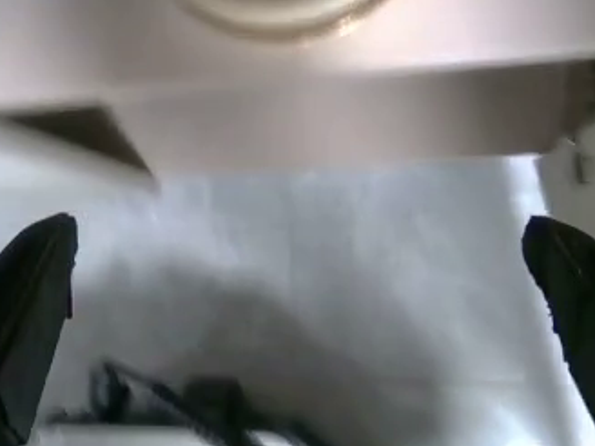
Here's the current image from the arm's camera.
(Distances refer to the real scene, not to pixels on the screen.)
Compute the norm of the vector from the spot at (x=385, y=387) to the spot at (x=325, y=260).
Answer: I get 16.7 centimetres.
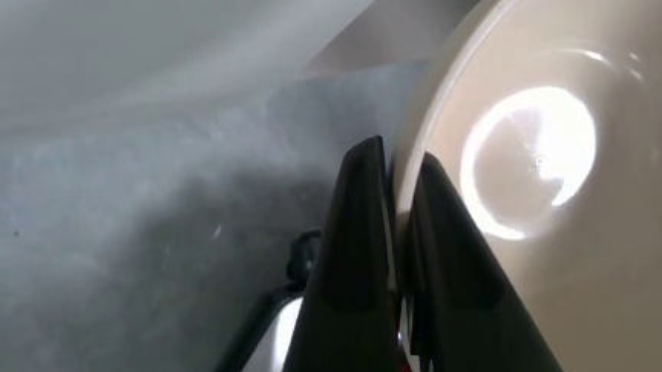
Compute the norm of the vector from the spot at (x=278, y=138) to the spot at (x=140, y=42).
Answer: I get 47.0 centimetres.
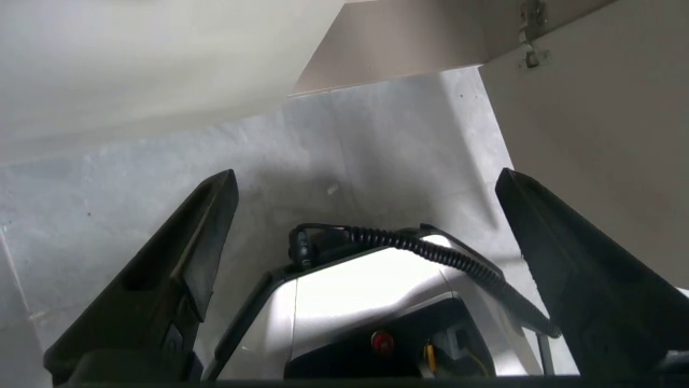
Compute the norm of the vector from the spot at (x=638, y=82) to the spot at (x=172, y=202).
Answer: I get 69.4 centimetres.
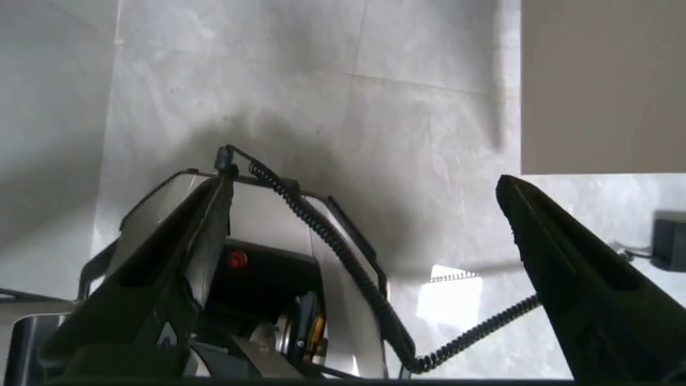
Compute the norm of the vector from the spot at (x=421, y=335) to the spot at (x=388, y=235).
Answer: I get 23.4 centimetres.
